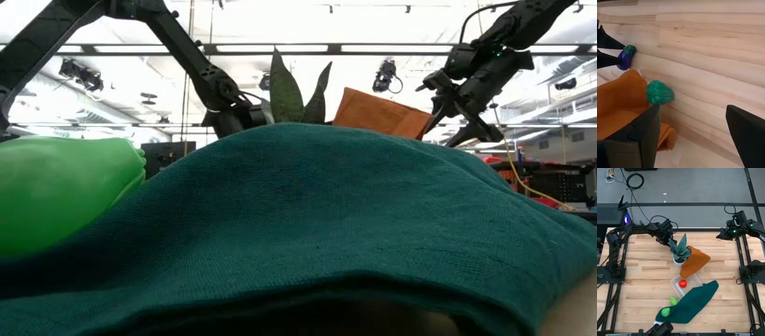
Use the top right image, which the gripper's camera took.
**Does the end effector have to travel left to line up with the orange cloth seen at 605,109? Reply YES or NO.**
YES

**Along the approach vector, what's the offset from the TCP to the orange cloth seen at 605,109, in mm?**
135

